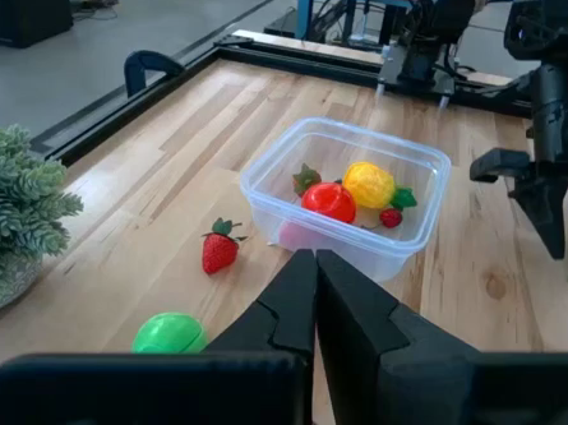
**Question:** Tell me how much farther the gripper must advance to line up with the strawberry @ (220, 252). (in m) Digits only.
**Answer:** 0.230

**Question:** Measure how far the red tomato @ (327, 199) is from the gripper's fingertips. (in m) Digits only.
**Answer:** 0.283

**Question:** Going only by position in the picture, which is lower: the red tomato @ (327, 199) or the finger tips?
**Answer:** The finger tips

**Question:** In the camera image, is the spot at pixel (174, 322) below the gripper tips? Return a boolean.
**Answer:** True

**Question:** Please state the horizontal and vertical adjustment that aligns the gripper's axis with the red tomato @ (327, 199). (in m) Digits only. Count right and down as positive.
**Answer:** [0.030, 0.078]

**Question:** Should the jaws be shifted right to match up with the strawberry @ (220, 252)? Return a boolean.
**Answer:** False

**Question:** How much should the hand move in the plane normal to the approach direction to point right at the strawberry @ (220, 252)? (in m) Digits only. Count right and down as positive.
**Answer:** [-0.067, 0.113]

